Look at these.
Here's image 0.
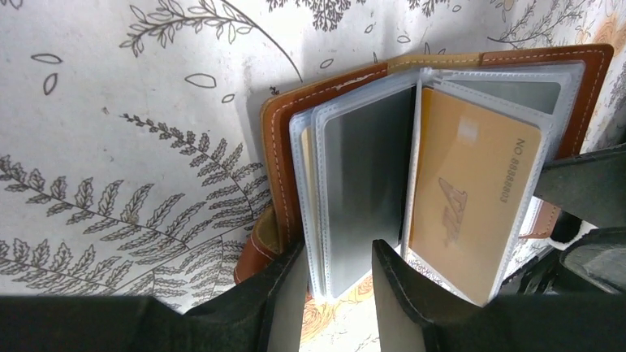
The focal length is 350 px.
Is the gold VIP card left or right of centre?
right
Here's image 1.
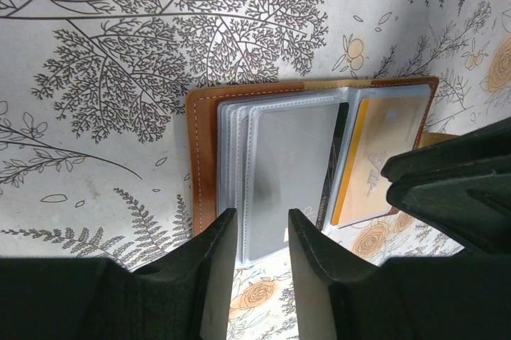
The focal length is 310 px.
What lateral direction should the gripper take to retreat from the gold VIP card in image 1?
left
